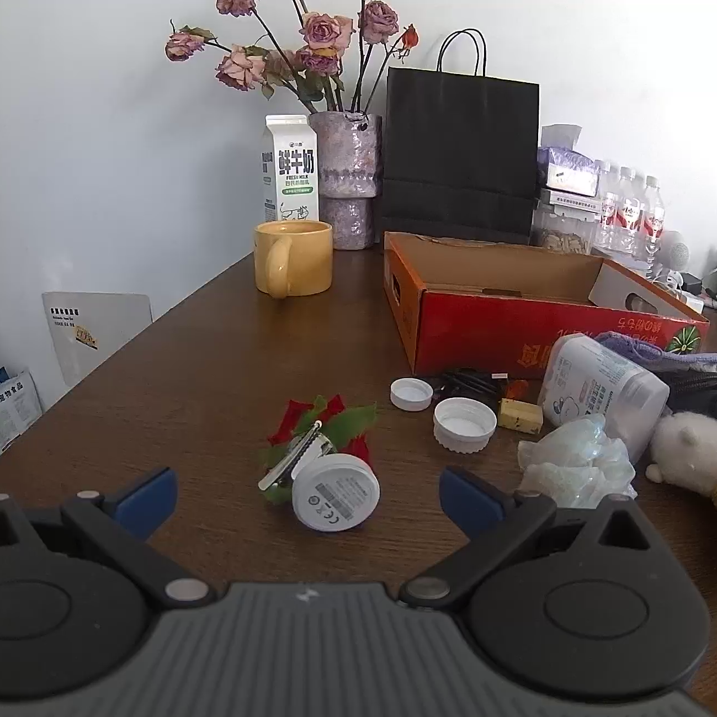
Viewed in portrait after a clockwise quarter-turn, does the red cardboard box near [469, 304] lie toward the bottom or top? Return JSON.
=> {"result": "bottom"}
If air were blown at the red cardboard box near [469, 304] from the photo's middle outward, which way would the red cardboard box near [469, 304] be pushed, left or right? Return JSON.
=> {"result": "right"}
